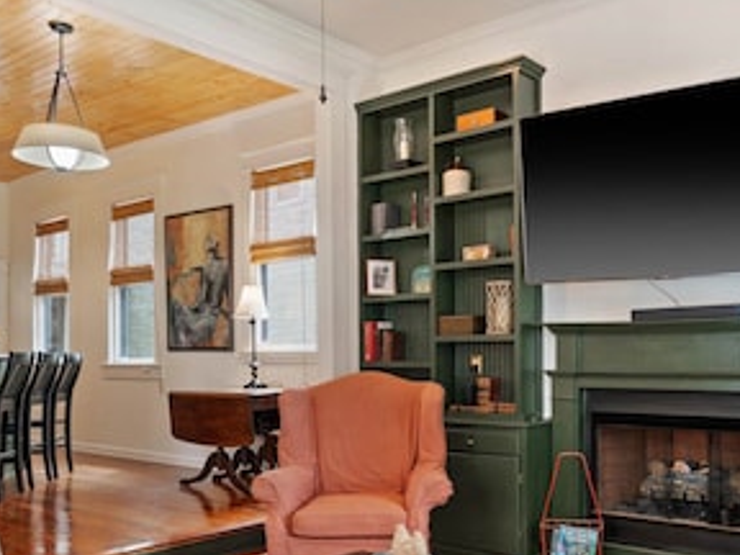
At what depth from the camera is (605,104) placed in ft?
13.2

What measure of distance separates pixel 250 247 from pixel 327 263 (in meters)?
1.81

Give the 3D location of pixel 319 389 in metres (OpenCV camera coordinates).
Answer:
(-0.25, 0.59, 4.16)

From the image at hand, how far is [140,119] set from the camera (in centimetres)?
728

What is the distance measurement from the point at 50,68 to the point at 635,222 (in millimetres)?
4260

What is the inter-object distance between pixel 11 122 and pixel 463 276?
452 centimetres

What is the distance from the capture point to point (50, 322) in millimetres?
8950

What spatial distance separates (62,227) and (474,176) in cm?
553

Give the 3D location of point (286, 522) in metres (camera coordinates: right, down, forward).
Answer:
(-0.36, 1.09, 3.49)

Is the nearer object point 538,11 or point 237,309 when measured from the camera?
point 538,11

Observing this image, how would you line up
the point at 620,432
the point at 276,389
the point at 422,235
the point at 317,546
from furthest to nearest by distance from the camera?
the point at 276,389 > the point at 422,235 > the point at 620,432 > the point at 317,546

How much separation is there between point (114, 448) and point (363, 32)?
4.91 metres

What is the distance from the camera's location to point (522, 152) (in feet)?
14.1

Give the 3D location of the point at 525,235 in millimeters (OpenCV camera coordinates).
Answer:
(837, -217, 4230)

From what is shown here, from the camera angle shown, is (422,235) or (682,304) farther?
(422,235)

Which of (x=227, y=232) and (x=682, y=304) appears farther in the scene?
(x=227, y=232)

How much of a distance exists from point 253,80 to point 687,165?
3492 mm

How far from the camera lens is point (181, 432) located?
19.2ft

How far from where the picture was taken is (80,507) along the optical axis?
5109 mm

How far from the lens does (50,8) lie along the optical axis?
16.3ft

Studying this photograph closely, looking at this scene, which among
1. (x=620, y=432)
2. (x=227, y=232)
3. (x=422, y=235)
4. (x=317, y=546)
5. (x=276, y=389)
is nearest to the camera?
(x=317, y=546)

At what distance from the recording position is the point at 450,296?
4922mm

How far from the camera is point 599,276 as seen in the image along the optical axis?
397 centimetres
